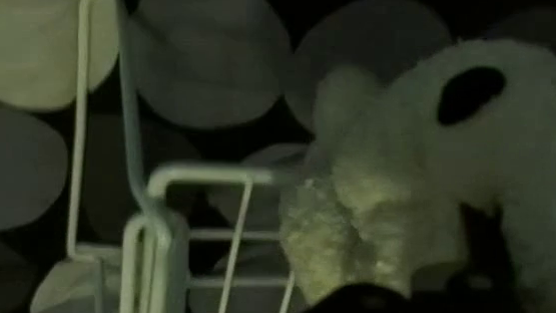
Input: Not the pixel distance, the real one: how far is the surface at <133, 187> from the surface at <543, 221>, in millimetres? Answer in JSON.
Output: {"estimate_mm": 179}
Input: Is it more than 910 millimetres from the camera to the surface at <183, 62>? Answer in JSON.
Output: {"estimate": false}
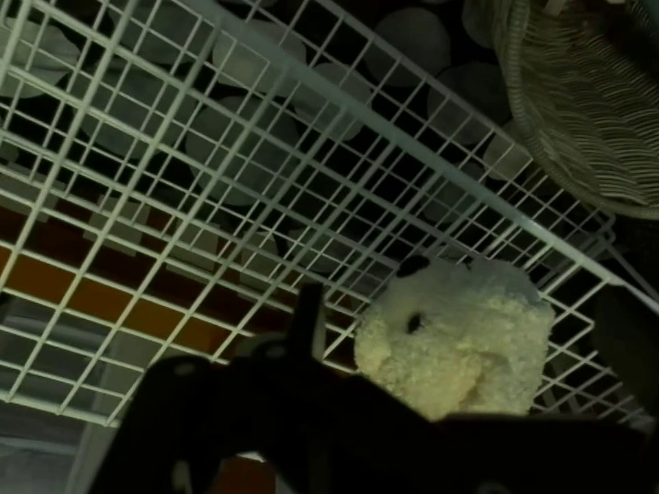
Input: Not the pixel distance, the real one: how far is the surface at <318, 89> from the surface at <527, 329>, in millimetres? Answer in JSON.
Output: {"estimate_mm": 133}
Input: Is it more than 90 millimetres from the camera to the surface at <634, 368>? Answer in JSON.
Output: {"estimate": true}
